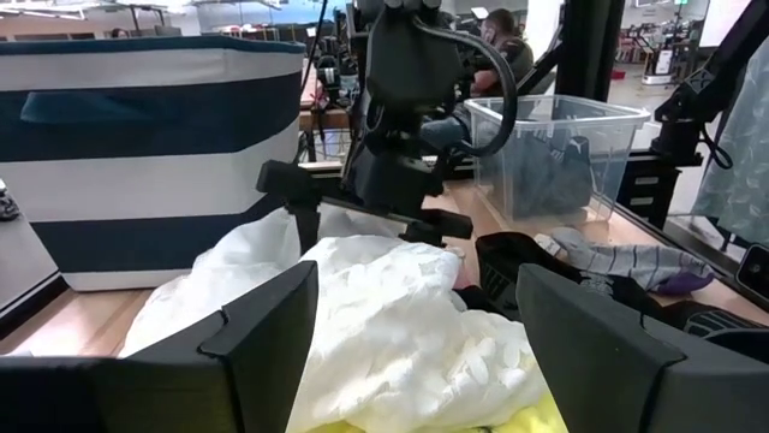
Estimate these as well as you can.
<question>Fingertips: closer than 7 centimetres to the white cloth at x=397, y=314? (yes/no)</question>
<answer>no</answer>
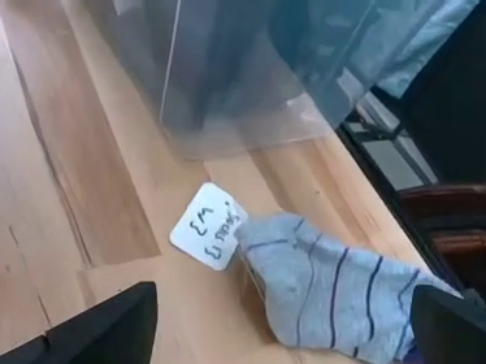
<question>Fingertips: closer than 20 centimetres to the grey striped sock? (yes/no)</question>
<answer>yes</answer>
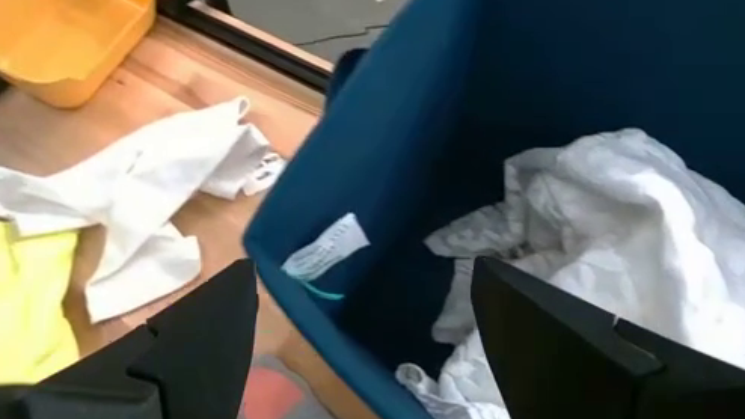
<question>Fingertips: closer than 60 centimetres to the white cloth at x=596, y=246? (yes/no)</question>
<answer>yes</answer>
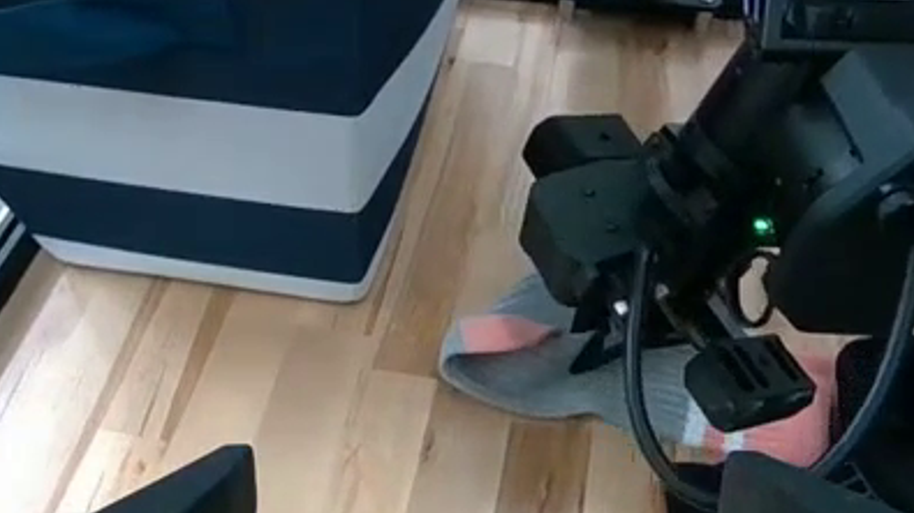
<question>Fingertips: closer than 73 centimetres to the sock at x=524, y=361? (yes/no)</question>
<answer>yes</answer>
